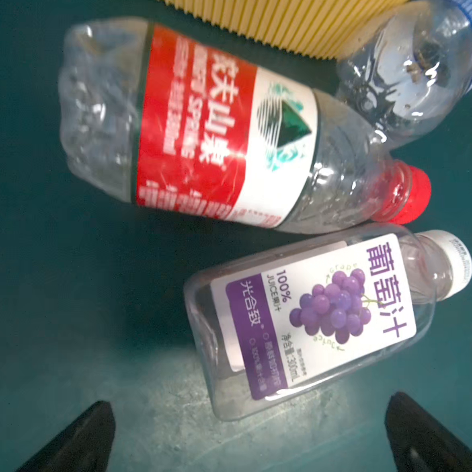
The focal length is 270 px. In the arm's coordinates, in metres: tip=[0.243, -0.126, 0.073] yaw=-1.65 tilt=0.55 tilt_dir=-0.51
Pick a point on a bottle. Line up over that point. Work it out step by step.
Bottle: pixel (316, 306)
Going straight down, the gripper lands at: (230, 389)
Offset right in the picture ≈ 0.038 m
Offset up in the picture ≈ 0.030 m
Picture right, in the arm's axes = (cos(yaw), sin(yaw)) = (cos(-1.65), sin(-1.65)) = (-0.079, -0.997)
Picture up, in the arm's axes = (-sin(yaw), cos(yaw)) = (0.997, -0.079)
Move = offset right * picture right + offset up * picture up = 0.038 * (-0.079, -0.997) + 0.030 * (0.997, -0.079) = (0.027, -0.040) m
New position = tip + move = (0.243, -0.126) + (0.027, -0.040) = (0.270, -0.166) m
Distance to move = sqrt(0.027^2 + (-0.040)^2) = 0.048 m
Lined up already (within 0.02 m)? 0.048 >= 0.02, so no
